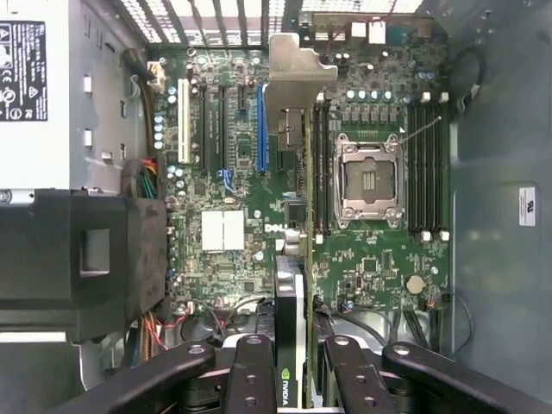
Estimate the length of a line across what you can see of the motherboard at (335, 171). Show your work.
True size ≈ 30.5 cm
Edges: (167, 173), (448, 171)
Size in pixels = √((448 − 167)² + (173 − 171)²) = 281 px
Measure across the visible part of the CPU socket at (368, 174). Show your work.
True size ≈ 8.3 cm
Edges: (368, 142), (368, 219)
Size in pixels = 219 − 142 = 77 px
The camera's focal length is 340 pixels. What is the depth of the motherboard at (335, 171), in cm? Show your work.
Depth = focal length × true size ÷ size in pixels = 340 × 30.5 ÷ 281 = 36.9 cm
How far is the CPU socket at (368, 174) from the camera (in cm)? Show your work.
Depth = focal length × true size ÷ size in pixels = 340 × 8.3 ÷ 77 = 36.6 cm
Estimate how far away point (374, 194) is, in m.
0.369
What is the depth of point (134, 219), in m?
0.262
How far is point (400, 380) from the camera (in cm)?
9.4
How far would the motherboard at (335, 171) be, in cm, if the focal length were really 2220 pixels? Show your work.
Depth = focal length × true size ÷ size in pixels = 2220 × 30.5 ÷ 281 = 241.0 cm
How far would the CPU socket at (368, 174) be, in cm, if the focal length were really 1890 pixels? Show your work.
Depth = focal length × true size ÷ size in pixels = 1890 × 8.3 ÷ 77 = 203.7 cm
